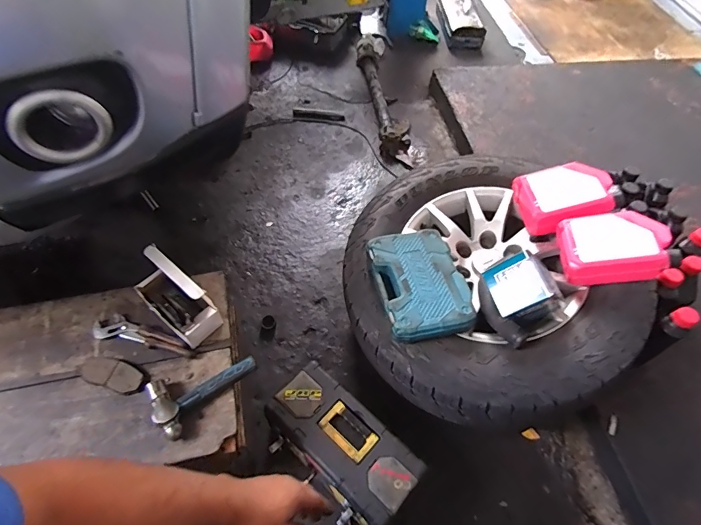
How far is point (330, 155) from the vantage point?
167.5 cm

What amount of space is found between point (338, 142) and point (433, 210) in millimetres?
718

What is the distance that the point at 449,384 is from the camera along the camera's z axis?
88.5 cm

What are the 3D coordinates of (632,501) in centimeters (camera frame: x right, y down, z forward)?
(65.9, 56.0, 97.8)

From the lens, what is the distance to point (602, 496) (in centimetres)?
101.1

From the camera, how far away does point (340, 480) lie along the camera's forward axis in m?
0.868

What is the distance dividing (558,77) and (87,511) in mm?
2139

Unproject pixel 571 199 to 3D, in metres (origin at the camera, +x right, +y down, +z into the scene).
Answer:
(0.518, -0.149, 0.983)

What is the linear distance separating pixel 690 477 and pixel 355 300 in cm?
84.8

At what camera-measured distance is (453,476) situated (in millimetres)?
1013

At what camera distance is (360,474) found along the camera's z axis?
866mm

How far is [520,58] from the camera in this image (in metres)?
2.105

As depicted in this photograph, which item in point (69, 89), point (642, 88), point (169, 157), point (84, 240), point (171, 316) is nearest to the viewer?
point (69, 89)

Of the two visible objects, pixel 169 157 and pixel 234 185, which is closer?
pixel 169 157

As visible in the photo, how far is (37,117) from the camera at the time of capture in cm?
52.9

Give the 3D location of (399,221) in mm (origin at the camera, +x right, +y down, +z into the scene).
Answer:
(134, -112, 1142)

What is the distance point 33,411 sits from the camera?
2.545 feet

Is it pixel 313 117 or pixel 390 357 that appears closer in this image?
pixel 390 357

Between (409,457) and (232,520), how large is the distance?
49.2 centimetres

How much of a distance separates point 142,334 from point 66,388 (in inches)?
6.28

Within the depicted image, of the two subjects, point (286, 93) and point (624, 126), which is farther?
point (286, 93)

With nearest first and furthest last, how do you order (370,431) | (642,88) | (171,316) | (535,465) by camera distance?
(171,316), (370,431), (535,465), (642,88)

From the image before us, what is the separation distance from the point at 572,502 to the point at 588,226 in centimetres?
66.3
